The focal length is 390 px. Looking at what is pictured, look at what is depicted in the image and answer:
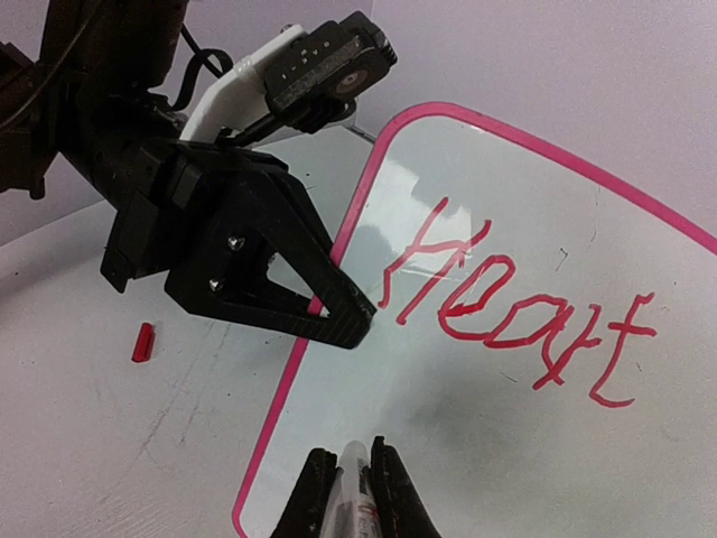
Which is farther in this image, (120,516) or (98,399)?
(98,399)

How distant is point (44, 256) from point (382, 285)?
468mm

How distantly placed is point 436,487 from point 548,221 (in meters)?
0.127

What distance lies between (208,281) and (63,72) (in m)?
0.135

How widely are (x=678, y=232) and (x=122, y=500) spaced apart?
37.6 cm

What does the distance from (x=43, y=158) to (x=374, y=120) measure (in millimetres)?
649

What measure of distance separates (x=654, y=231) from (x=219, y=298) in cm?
17.8

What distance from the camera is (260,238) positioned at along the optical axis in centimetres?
16.8

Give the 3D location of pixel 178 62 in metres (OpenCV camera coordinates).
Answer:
(-0.241, -0.291, 0.453)

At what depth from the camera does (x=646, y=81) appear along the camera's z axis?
330 mm

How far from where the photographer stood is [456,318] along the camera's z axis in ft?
0.478

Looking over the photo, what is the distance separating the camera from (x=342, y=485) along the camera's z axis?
0.258ft

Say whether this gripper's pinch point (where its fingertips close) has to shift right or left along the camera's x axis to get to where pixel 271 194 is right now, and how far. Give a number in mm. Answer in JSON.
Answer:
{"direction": "left", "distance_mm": 34}

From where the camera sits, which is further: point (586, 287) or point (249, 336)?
point (249, 336)

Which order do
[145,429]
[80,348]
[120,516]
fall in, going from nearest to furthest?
[120,516]
[145,429]
[80,348]

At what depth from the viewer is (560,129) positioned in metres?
0.453

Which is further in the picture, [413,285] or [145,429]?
[145,429]

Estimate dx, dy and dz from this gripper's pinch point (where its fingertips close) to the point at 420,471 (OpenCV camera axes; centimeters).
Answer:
(3.0, 4.2, 6.5)

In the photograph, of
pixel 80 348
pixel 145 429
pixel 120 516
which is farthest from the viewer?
pixel 80 348

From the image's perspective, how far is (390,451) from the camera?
86 millimetres

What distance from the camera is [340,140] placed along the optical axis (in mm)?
676

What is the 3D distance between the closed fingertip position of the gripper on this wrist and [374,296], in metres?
0.075

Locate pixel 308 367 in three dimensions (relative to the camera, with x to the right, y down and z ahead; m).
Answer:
(-0.019, 0.045, 0.173)

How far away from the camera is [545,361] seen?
0.440ft

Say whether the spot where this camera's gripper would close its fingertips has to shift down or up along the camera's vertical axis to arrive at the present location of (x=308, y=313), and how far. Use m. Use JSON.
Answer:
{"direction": "up", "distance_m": 0.032}

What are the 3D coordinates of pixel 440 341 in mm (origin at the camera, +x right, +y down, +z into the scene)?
(36, 29, 149)

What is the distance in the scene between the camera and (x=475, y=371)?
14.5cm
